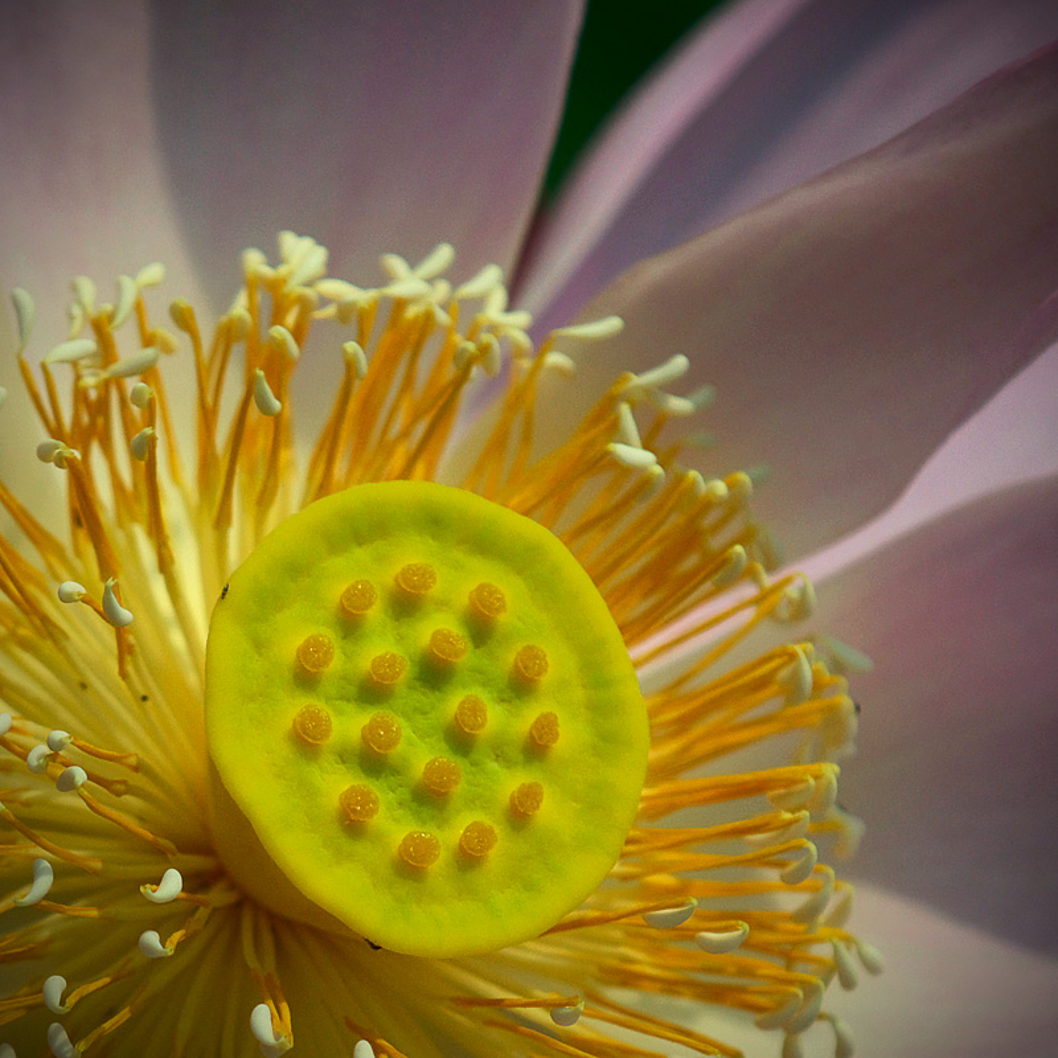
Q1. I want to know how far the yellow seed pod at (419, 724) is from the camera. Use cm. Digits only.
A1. 12.6

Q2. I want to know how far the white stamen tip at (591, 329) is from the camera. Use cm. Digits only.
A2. 14.2

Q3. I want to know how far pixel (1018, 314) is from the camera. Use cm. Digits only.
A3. 14.5

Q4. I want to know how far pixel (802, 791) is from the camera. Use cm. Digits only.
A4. 13.9

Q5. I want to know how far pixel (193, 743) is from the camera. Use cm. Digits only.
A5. 13.6

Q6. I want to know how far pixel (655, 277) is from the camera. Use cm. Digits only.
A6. 14.5

